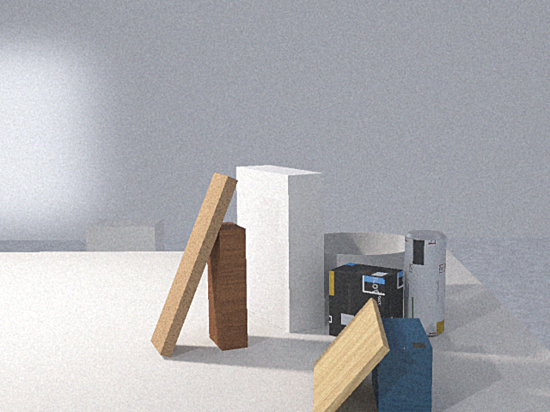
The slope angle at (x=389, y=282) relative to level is 90 deg.
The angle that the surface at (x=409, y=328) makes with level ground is 0 deg.
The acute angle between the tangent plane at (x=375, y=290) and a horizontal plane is 90 deg.
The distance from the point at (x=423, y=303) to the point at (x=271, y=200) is 24 cm.
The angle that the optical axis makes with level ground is 8 deg.
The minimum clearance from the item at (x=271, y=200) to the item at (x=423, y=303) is 11 cm.
